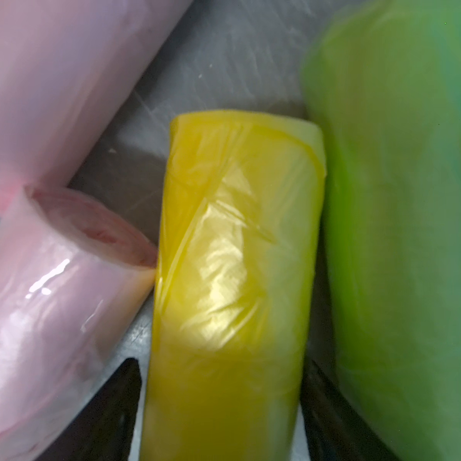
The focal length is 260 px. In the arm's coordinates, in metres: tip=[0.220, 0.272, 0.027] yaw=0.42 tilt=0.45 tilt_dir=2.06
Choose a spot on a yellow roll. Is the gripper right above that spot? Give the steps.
Yellow roll: pixel (231, 259)
Where the gripper would land: (218, 372)
Gap right in the picture ≈ 0.004 m
Gap up in the picture ≈ 0.043 m
Picture right, in the arm's axes = (cos(yaw), sin(yaw)) = (cos(0.42), sin(0.42)) = (0.913, 0.408)
Picture up, in the arm's axes = (-sin(yaw), cos(yaw)) = (-0.408, 0.913)
Move = gap right × picture right + gap up × picture up = 0.004 × (0.913, 0.408) + 0.043 × (-0.408, 0.913) = (-0.014, 0.041) m
New position = tip + move = (0.220, 0.272) + (-0.014, 0.041) = (0.206, 0.313) m
Length of the move = √((-0.014)² + 0.041²) = 0.043 m
Lined up (within 0.02 m)? 0.043 ≥ 0.02, so no
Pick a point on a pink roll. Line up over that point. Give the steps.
Pink roll: pixel (36, 319)
Where the gripper would land: (218, 372)
Gap right in the picture ≈ -0.045 m
Gap up in the picture ≈ 0.029 m
Picture right, in the arm's axes = (cos(yaw), sin(yaw)) = (cos(0.42), sin(0.42)) = (0.913, 0.408)
Picture up, in the arm's axes = (-sin(yaw), cos(yaw)) = (-0.408, 0.913)
Move = gap right × picture right + gap up × picture up = -0.045 × (0.913, 0.408) + 0.029 × (-0.408, 0.913) = (-0.053, 0.008) m
New position = tip + move = (0.220, 0.272) + (-0.053, 0.008) = (0.167, 0.280) m
Length of the move = √((-0.053)² + 0.008²) = 0.054 m
Already lined up (within 0.02 m)? 0.054 ≥ 0.02, so no
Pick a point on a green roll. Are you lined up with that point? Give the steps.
Green roll: pixel (427, 239)
Where the gripper would land: (218, 372)
Gap right in the picture ≈ 0.054 m
Gap up in the picture ≈ 0.048 m
Picture right, in the arm's axes = (cos(yaw), sin(yaw)) = (cos(0.42), sin(0.42)) = (0.913, 0.408)
Picture up, in the arm's axes = (-sin(yaw), cos(yaw)) = (-0.408, 0.913)
Move = gap right × picture right + gap up × picture up = 0.054 × (0.913, 0.408) + 0.048 × (-0.408, 0.913) = (0.030, 0.066) m
New position = tip + move = (0.220, 0.272) + (0.030, 0.066) = (0.250, 0.338) m
Length of the move = √(0.030² + 0.066²) = 0.072 m
Lined up (within 0.02 m)? 0.072 ≥ 0.02, so no
